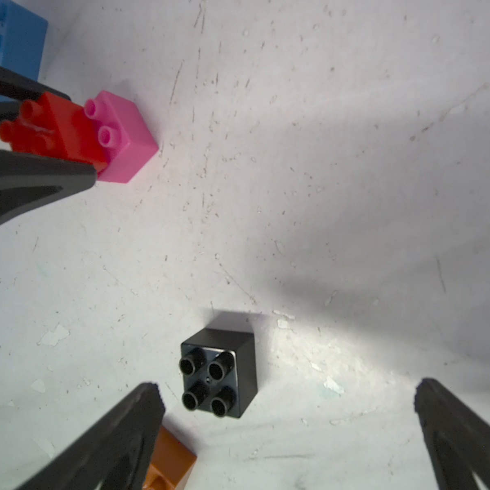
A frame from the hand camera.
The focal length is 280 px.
Q: Split the photo with one vertical cut so the blue brick at (12, 38) and the black brick at (221, 368) land in different parts: is the blue brick at (12, 38) in the right or left part?
A: left
Q: After swapping the positions of the black brick at (221, 368) and the blue brick at (12, 38) in an editor, which side of the blue brick at (12, 38) is the black brick at (221, 368) on, right or left?
A: left
